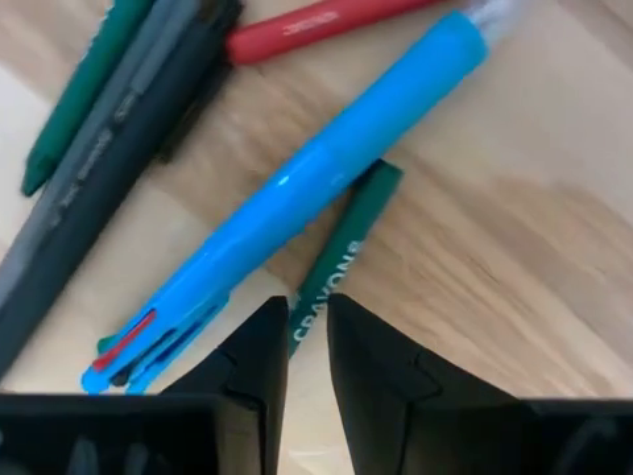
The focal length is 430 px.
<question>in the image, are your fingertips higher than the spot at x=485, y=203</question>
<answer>No.</answer>
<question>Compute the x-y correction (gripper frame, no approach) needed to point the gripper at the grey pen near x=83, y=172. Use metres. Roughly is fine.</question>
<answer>0.06 metres left and 0.03 metres up, then it's aligned.</answer>
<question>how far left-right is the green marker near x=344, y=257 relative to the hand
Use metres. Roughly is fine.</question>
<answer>Something like 0.01 metres right.</answer>
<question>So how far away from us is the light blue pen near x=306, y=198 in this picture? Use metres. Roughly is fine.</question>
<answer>Looks like 0.10 metres.</answer>
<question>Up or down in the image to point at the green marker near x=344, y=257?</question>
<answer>Shift up, then it points at the green marker near x=344, y=257.</answer>
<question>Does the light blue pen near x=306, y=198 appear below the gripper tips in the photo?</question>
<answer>No.</answer>
